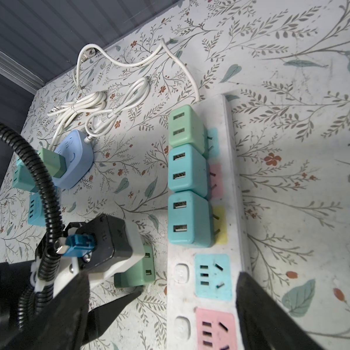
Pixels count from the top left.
How broad is the free blue socket seen at (213, 278), in centimeters? Reply in plain English. -> In reality, the free blue socket seen at (213, 278) is 3.2 cm wide.
